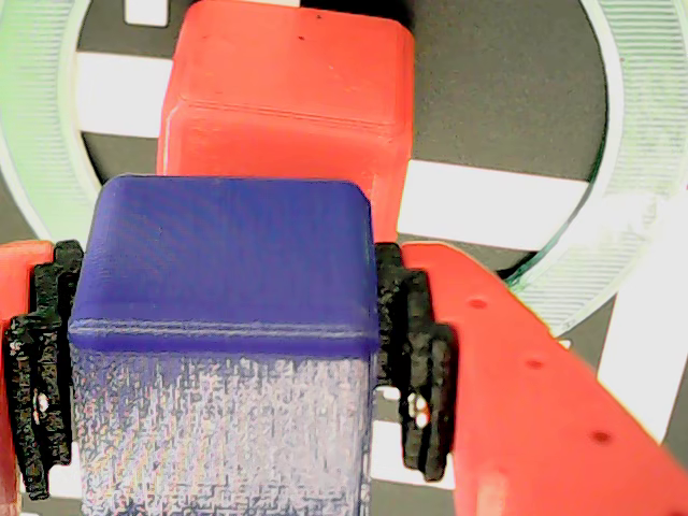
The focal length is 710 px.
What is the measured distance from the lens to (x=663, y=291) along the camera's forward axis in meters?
0.202

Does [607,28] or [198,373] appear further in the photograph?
[607,28]

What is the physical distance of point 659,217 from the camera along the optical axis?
191mm

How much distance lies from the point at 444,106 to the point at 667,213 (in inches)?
2.68

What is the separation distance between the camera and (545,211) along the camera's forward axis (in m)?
0.194

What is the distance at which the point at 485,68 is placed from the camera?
17.7 cm

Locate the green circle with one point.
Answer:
[38, 117]

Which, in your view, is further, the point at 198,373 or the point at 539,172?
the point at 539,172

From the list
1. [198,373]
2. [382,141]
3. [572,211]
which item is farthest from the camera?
[572,211]

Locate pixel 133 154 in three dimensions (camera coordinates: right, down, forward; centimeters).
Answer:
(-6.6, -2.7, 19.4)

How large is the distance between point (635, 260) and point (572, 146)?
39 millimetres

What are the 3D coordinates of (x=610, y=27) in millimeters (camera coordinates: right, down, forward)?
(59, -55, 169)

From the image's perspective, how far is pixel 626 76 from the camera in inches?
6.86

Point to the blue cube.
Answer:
(228, 321)

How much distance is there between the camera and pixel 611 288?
201 mm

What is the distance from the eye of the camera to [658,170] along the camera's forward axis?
7.27 inches

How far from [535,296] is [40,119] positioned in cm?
14.8

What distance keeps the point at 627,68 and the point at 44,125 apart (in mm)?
156

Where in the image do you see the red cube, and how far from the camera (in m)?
(287,102), 0.143 m

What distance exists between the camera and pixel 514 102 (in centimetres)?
18.1
